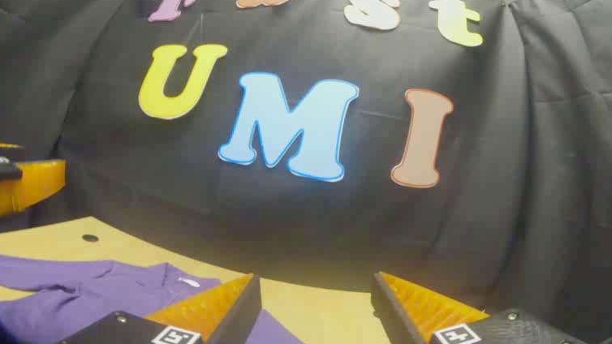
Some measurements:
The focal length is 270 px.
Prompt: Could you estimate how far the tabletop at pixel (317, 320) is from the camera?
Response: Maybe 483 mm.

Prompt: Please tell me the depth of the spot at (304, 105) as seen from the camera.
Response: The depth is 669 mm.

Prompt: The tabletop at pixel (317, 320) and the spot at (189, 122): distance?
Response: Straight line: 682 mm.

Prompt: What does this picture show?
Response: A robot gripper's orange-and-black fingers reach over a light wooden table with a purple garment on it, in front of a black cloth decorated with colourful cut-out letters.

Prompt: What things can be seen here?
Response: Gripper fingers, purple garment, wooden table, black cloth, cut-out letters

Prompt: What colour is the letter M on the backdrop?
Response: The letter M is light blue.

